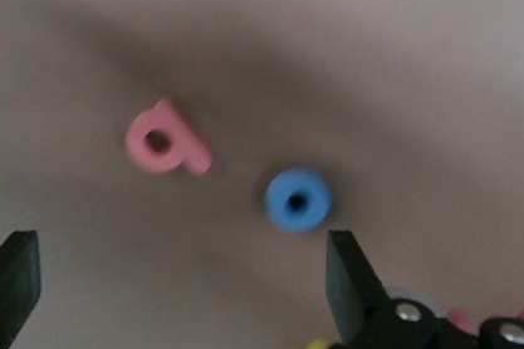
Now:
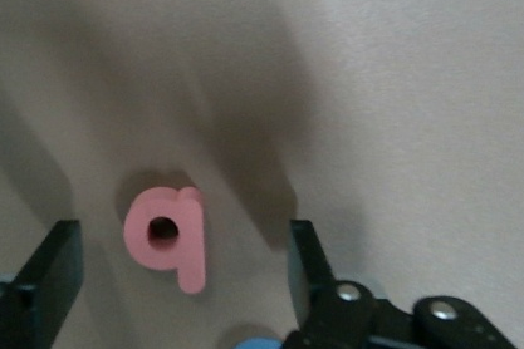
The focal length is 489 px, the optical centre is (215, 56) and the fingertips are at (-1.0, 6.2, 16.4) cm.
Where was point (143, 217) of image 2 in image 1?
[136, 139]
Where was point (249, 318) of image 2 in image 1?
[264, 165]
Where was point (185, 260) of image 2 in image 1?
[188, 152]
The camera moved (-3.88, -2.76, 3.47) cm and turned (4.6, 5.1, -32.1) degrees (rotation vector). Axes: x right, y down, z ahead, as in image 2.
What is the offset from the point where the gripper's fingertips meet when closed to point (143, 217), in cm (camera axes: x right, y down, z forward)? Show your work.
In image 1: (136, 139)
Lens distortion: small
Corrected for the turn = (136, 139) rotated by (-4.6, -5.1, 32.1) degrees = (47, 111)
Parallax in y = 111 - 217 = -106 px
Pixels from centre = 111 - 56 = 55 px
Depth = (focal length · move down - pixels from centre · move ahead) / parallax = (489 · (-2.76) - 55 · 3.47) / (-106) = (-1349.64 - 190.85) / (-106) = -1540.49 / (-106) = 14.5 cm
Right of the camera = (x - centre x) · depth / focal length = (143 - 215) · 14.5 / 489 = -2.1 cm
Down from the camera = (y - centre y) · depth / focal length = (217 - 56) · 14.5 / 489 = 4.8 cm
From the fingertips = (right, down, depth) - fingertips = (-2.1, 4.8, 14.5) - (-1.0, 6.2, 16.4) = (-1.1, -1.4, -1.9) cm
Between the fingers? maybe
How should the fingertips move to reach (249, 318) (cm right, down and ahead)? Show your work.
In image 1: (264, 165)
Lens distortion: small
Corrected for the turn = (264, 165) rotated by (-4.6, -5.1, 32.1) degrees = (145, 203)
Parallax in y = 203 - 318 = -115 px
Pixels from centre = 203 - 56 = 147 px
Depth = (focal length · move down - pixels from centre · move ahead) / parallax = (489 · (-2.76) - 147 · 3.47) / (-115) = (-1349.64 - 510.09) / (-115) = -1859.73 / (-115) = 16.2 cm
Right of the camera = (x - centre x) · depth / focal length = (249 - 215) · 16.2 / 489 = 1.1 cm
Down from the camera = (y - centre y) · depth / focal length = (318 - 56) · 16.2 / 489 = 8.7 cm
From the fingertips = (right, down, depth) - fingertips = (1.1, 8.7, 16.2) - (-1.0, 6.2, 16.4) = (2.1, 2.5, -0.2) cm
Between the fingers? no
